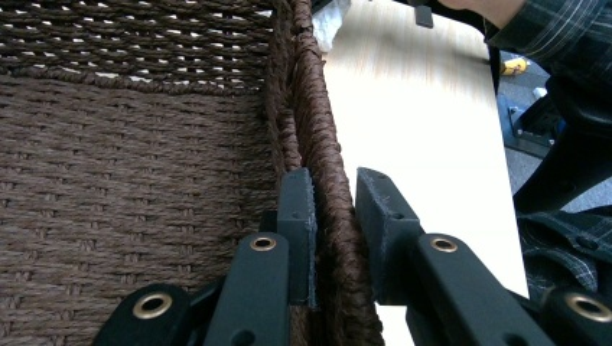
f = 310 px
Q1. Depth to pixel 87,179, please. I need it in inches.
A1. 7.6 inches

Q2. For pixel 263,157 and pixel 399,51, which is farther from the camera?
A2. pixel 399,51

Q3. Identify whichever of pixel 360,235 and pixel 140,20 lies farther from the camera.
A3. pixel 140,20

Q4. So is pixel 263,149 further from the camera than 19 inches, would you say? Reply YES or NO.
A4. NO

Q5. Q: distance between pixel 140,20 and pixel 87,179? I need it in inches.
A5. 4.4 inches

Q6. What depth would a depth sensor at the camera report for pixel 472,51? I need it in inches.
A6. 14.8 inches

